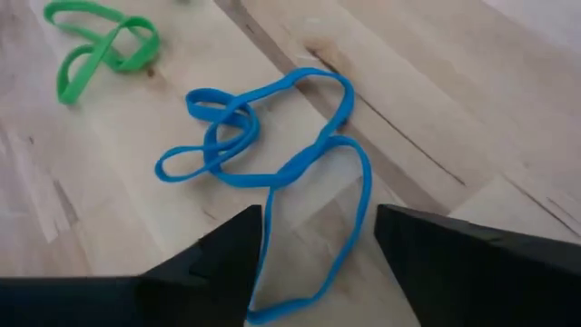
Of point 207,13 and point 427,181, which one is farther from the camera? point 207,13
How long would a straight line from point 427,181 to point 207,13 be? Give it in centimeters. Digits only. 13.3
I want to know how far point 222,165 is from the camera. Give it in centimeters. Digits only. 12.5
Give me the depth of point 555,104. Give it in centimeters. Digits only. 10.7
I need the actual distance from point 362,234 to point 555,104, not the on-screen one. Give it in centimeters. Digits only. 8.5
